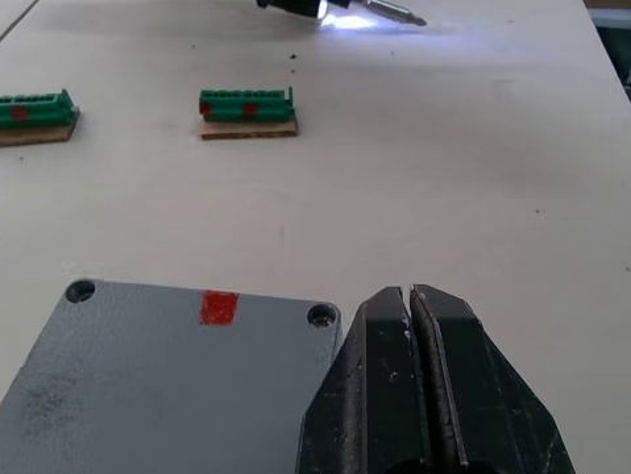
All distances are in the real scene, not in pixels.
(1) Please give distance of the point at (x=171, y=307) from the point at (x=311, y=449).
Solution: 87 mm
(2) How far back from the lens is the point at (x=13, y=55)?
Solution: 333 mm
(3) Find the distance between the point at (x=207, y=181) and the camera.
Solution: 255 mm
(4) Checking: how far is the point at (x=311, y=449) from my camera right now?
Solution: 60 mm
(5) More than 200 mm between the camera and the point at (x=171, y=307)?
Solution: no
